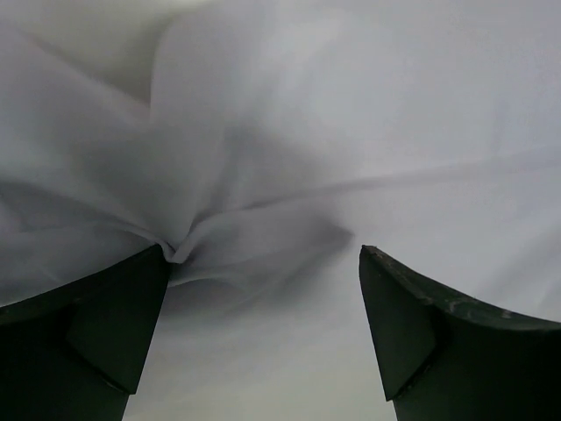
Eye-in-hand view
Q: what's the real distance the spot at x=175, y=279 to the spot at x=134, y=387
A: 4.7cm or so.
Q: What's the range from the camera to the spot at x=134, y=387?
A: Depth: 11.8cm.
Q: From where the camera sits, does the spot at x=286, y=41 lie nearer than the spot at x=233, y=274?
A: yes
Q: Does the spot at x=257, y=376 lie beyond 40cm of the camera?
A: no
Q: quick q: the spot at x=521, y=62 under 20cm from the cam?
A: yes
